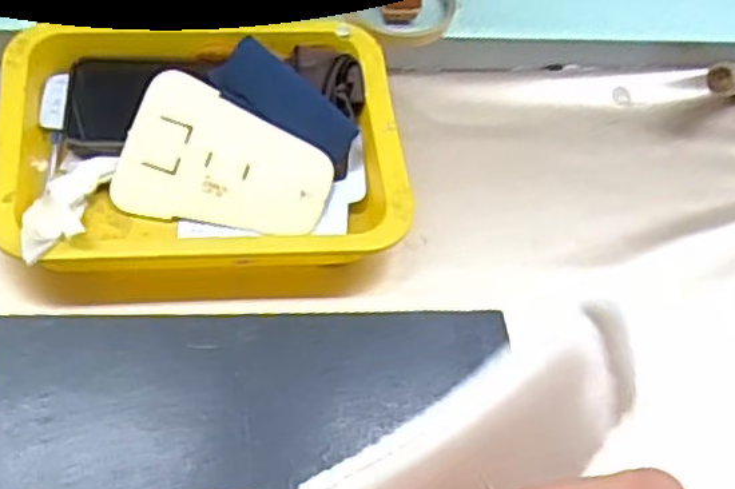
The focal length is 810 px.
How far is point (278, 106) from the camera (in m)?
0.54
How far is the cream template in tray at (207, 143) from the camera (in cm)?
53.1
